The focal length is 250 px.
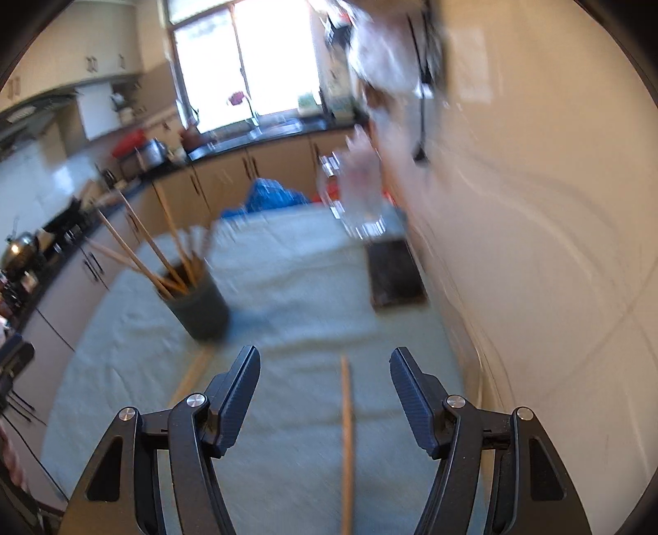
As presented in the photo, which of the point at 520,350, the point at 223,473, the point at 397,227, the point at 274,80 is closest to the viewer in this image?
the point at 223,473

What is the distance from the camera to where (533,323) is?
0.837 ft

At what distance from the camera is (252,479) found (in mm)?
191

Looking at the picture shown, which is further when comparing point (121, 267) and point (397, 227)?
point (121, 267)

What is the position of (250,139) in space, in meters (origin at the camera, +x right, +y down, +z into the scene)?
(-0.432, -0.849, 1.264)

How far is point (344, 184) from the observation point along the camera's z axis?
0.424 metres

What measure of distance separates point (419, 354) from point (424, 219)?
514 millimetres

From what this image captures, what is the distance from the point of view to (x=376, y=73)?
1.443ft

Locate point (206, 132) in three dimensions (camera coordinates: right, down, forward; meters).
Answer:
(-0.893, -1.150, 1.505)

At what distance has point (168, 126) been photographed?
146.2 centimetres

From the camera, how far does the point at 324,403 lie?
0.825 ft

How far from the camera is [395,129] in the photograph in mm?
747

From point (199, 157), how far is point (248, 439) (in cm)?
154.1

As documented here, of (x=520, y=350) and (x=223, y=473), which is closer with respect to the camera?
(x=223, y=473)

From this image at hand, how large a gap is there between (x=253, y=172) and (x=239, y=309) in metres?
1.234

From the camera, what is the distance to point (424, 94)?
425mm

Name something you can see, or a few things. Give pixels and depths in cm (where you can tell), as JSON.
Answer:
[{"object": "black phone", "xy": [395, 276], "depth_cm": 36.7}, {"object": "dark grey holder", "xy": [202, 305], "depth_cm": 29.4}, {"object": "tiled wall", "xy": [535, 247], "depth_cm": 24.0}, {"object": "glass mug", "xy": [362, 198]}]

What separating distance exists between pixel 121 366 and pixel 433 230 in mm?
761
